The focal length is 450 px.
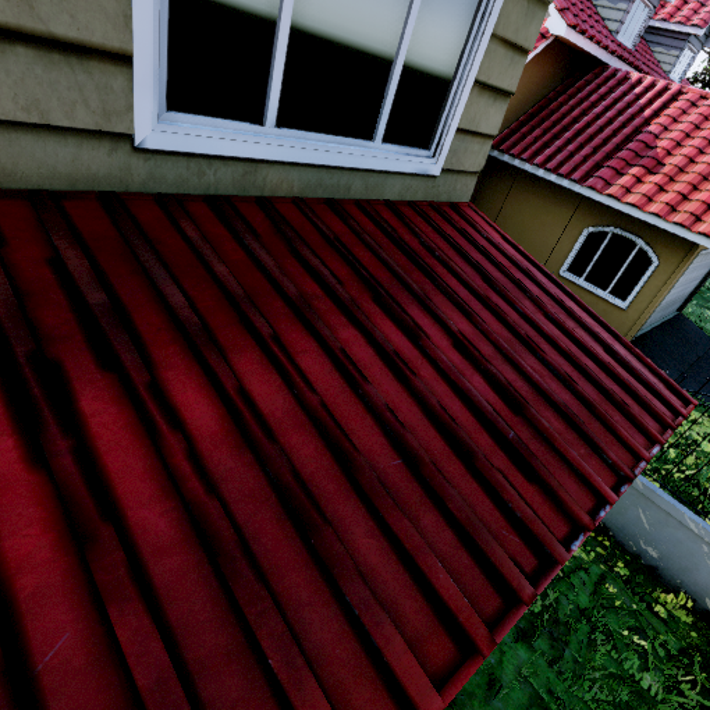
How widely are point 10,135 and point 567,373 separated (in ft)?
8.31

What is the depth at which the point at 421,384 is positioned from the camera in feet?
5.79

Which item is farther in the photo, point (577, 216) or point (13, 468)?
point (577, 216)

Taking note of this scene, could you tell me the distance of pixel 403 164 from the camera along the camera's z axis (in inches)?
112

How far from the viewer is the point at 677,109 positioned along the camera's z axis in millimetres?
12164

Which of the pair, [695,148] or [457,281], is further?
[695,148]

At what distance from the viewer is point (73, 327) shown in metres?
1.31

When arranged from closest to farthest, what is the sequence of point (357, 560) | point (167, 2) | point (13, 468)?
point (13, 468)
point (357, 560)
point (167, 2)

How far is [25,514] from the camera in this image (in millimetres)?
937

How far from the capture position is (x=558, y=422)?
2.02 metres

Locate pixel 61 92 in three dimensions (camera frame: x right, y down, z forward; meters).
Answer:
(-1.00, -0.89, 1.55)

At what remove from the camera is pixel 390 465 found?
1.45 metres

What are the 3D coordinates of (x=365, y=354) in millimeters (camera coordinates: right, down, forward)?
(39, 2, 1785)

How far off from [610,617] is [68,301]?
6692 mm

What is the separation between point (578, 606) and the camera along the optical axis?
540 centimetres

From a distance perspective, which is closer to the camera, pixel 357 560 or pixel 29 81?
pixel 357 560

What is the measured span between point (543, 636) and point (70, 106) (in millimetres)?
6151

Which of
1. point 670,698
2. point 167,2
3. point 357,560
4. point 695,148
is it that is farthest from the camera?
point 695,148

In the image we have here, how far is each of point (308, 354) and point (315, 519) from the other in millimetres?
650

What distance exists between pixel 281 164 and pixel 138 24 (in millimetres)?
814

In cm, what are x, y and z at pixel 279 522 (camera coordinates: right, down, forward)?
(-20, 45, 116)

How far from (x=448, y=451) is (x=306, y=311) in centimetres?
77

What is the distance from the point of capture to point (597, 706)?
4506 millimetres
